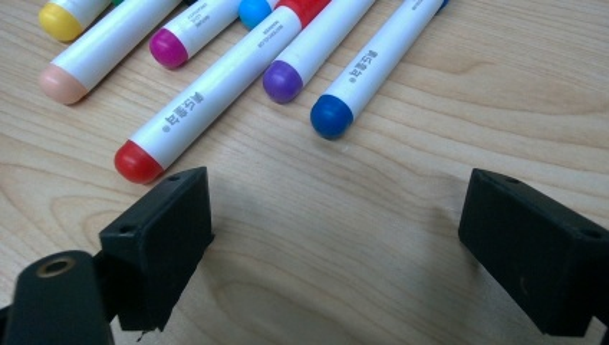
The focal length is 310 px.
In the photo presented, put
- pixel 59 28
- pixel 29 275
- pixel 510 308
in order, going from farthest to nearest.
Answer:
1. pixel 59 28
2. pixel 510 308
3. pixel 29 275

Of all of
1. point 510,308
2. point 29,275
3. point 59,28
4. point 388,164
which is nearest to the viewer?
point 29,275

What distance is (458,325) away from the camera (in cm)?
8.8

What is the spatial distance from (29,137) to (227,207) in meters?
0.09

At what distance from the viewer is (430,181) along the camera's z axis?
109 millimetres

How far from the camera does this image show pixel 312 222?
10.3 centimetres

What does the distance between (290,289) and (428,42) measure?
0.399 ft

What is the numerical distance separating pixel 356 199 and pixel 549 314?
0.188 ft

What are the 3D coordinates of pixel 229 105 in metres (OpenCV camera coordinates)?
(-0.030, -0.027, 0.125)

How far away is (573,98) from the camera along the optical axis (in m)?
0.12

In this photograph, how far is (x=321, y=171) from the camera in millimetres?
111

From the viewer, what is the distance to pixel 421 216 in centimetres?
10.3

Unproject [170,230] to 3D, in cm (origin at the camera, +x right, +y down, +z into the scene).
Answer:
(-2.9, 1.3, 6.8)

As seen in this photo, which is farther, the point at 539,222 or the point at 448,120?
the point at 448,120

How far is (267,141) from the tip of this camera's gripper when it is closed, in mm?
29

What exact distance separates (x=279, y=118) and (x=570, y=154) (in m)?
0.11

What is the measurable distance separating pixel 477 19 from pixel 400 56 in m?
0.06

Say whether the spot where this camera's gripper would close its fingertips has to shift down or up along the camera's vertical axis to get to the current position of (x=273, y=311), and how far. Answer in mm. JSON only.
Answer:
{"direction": "down", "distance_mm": 34}

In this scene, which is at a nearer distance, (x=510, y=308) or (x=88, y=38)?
(x=510, y=308)

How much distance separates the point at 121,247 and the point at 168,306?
0.02 m

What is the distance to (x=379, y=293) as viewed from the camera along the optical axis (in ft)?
0.30

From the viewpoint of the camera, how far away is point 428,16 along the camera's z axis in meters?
0.13

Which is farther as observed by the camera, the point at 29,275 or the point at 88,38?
the point at 88,38

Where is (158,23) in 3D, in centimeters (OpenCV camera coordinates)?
(-6.9, -7.1, 14.8)

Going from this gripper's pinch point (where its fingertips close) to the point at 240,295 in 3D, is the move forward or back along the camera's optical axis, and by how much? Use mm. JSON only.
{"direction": "back", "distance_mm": 20}

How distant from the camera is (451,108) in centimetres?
12.3

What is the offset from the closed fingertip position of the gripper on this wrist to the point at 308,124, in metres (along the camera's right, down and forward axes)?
(-0.007, -0.025, 0.008)
